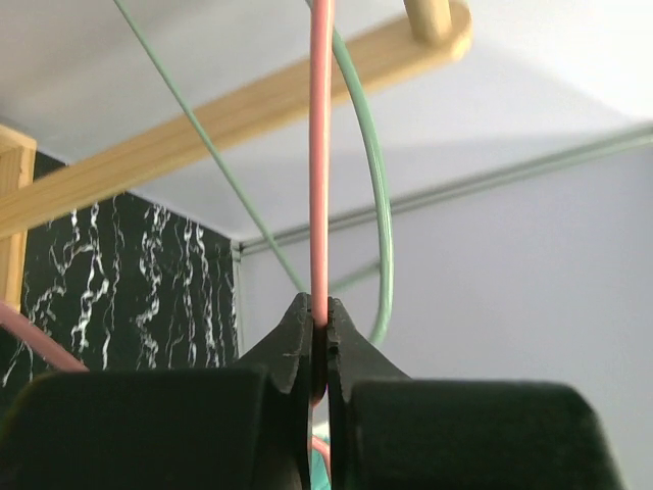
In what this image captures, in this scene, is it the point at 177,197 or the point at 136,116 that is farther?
the point at 177,197

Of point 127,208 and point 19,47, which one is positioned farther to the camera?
point 127,208

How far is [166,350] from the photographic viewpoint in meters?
0.716

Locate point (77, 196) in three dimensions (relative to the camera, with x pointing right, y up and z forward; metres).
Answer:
(-0.262, 0.055, 0.411)

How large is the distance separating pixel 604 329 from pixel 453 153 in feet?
1.441

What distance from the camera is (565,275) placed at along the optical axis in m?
0.789

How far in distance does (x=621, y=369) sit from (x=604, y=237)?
0.249 metres

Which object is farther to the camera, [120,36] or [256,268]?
[256,268]

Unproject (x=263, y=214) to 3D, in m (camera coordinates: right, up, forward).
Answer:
(-0.149, 0.078, 0.925)

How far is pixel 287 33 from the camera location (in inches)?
17.72

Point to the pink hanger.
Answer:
(320, 153)

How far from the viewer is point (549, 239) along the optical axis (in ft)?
2.669

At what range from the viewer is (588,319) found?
758 mm

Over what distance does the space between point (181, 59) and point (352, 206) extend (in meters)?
0.552

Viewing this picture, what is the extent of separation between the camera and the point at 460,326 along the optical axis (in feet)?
2.763

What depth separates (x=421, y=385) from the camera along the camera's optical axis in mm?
33

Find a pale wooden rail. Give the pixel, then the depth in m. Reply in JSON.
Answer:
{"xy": [243, 114], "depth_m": 0.347}

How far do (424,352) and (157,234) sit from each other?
601 millimetres

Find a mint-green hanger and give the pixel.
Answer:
(380, 194)

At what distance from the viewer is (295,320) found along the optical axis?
0.110m
